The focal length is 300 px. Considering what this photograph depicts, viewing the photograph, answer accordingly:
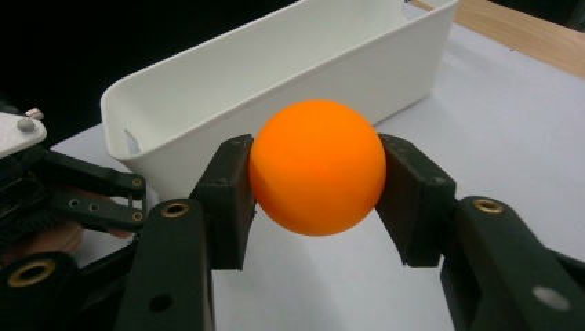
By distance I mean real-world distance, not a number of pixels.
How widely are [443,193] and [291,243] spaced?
17.0 centimetres

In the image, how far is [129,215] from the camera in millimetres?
177

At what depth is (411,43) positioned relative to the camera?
22.8 cm

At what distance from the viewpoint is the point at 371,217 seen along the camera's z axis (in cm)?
22.9

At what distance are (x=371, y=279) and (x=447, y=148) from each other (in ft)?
0.43

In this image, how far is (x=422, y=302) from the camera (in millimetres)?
186

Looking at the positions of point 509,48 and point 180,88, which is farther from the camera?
point 509,48

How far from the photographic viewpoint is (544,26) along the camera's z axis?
0.36 meters

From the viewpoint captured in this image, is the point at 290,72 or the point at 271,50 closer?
the point at 271,50

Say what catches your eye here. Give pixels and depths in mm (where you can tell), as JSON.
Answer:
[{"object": "orange ball", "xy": [316, 178], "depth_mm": 76}, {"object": "long white bin", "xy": [276, 76]}]

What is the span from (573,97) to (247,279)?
12.52 inches

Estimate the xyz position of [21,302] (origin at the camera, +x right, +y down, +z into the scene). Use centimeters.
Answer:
(-4.5, 2.3, 5.0)

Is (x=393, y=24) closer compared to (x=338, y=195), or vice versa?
(x=338, y=195)

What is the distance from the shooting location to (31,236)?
18.0 centimetres

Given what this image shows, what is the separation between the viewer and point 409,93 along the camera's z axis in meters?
0.27

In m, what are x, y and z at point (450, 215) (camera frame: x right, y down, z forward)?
(0.040, 0.012, 0.075)

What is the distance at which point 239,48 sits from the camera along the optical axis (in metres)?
0.27

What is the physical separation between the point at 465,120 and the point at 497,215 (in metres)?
0.24
